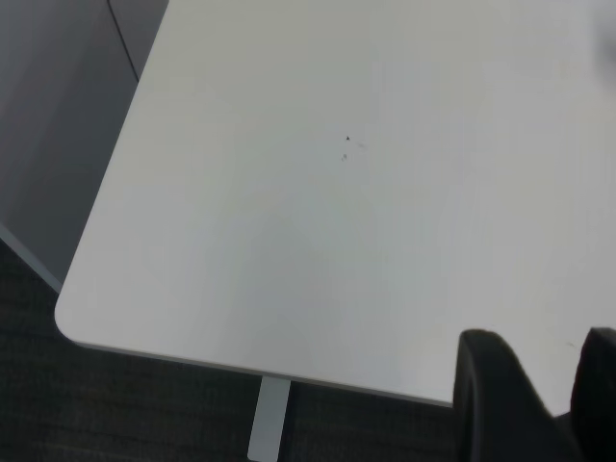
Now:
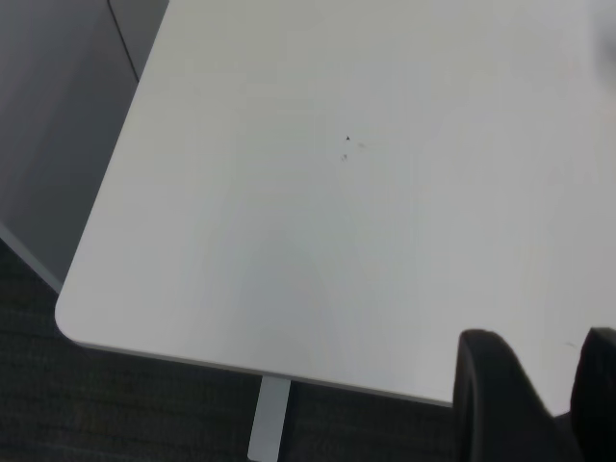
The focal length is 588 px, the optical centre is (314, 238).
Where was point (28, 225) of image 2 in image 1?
[28, 225]
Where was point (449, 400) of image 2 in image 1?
[450, 401]
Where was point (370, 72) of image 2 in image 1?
[370, 72]
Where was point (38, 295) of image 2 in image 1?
[37, 295]
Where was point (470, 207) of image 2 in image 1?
[470, 207]
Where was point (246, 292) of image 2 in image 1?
[246, 292]
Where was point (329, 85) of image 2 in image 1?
[329, 84]
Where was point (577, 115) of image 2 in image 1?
[578, 115]
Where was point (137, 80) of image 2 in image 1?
[136, 79]
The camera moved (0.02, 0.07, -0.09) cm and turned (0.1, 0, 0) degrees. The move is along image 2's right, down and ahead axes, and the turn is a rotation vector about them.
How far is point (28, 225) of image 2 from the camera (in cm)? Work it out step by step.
Same point in image 1: (28, 225)
Lens distortion: small
Without the rotation = (28, 225) rotated by (-0.1, 0, 0) degrees = (28, 226)
Parallax in y = 226 − 225 = 1 px, too small to triangulate
Estimated depth ≈ 89.7 cm
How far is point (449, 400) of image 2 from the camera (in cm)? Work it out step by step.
Same point in image 1: (450, 401)
Lens distortion: small
Without the rotation = (450, 401) rotated by (-0.1, 0, 0) degrees = (450, 402)
Parallax in y = 402 − 400 = 2 px, too small to triangulate
Estimated depth ≈ 45.6 cm
